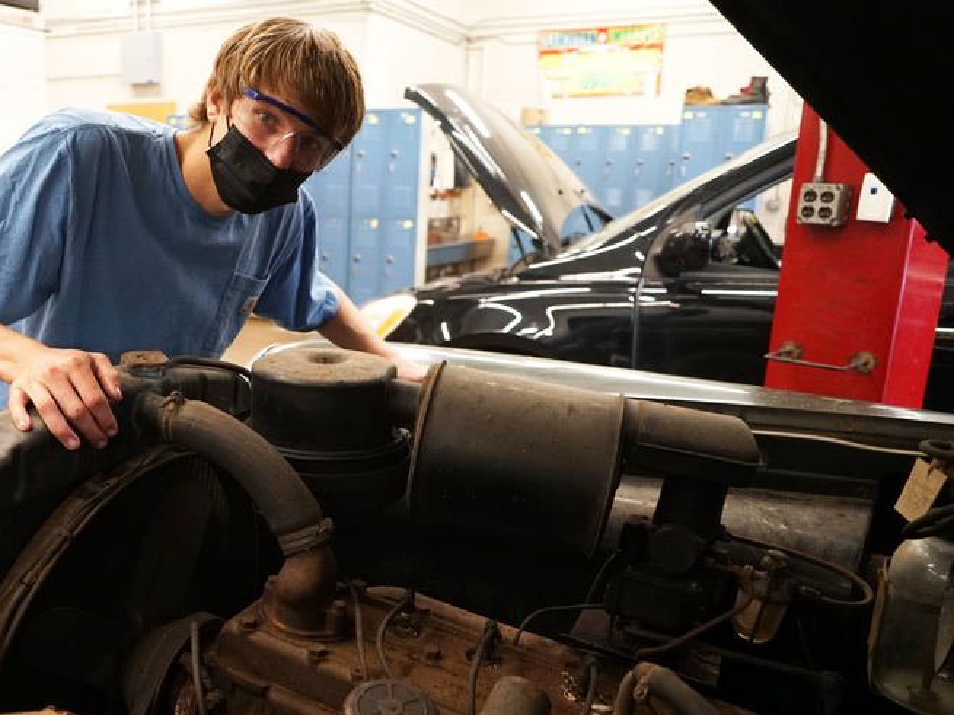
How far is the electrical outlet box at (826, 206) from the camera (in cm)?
268.4
